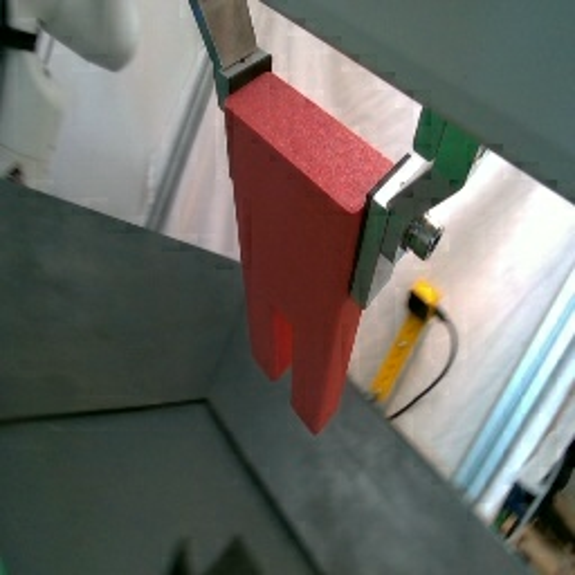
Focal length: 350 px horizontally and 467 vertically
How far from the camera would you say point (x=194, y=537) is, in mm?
That's 409 mm.

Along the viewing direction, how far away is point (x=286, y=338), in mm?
I'd estimate 209 mm.

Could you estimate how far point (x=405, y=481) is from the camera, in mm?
522 mm, roughly.

